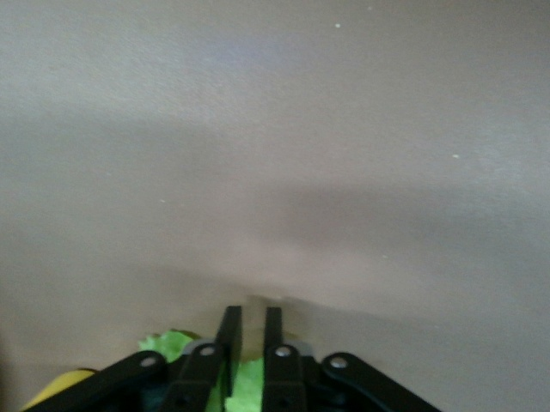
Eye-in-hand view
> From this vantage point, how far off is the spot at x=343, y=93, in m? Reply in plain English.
In this image, the depth of the spot at x=343, y=93 is roughly 0.157 metres.
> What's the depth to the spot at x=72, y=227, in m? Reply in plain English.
In camera coordinates, the spot at x=72, y=227 has a depth of 0.178 metres.
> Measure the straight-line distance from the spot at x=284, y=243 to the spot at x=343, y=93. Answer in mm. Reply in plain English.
In the real scene, the spot at x=284, y=243 and the spot at x=343, y=93 are separated by 79 millimetres, point to point.
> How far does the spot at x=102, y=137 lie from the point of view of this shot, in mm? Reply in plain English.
The spot at x=102, y=137 lies at roughly 169 millimetres from the camera.
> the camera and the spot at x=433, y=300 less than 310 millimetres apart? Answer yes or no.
yes
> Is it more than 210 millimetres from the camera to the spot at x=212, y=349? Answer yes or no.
no
